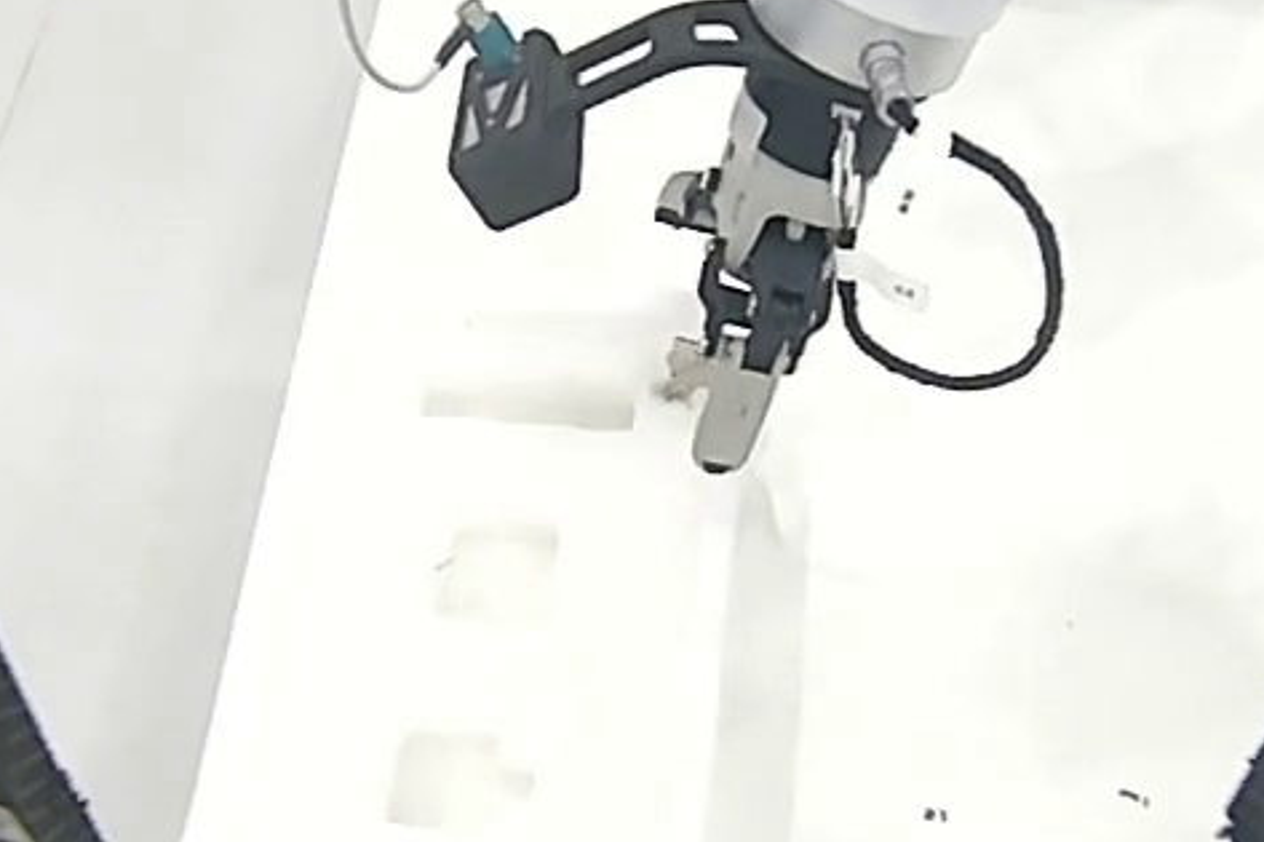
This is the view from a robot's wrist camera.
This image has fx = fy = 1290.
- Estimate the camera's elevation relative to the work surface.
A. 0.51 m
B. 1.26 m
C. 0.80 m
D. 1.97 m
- A
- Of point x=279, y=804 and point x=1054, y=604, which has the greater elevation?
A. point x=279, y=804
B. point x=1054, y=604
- A
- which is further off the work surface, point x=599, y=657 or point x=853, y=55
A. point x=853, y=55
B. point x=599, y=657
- A
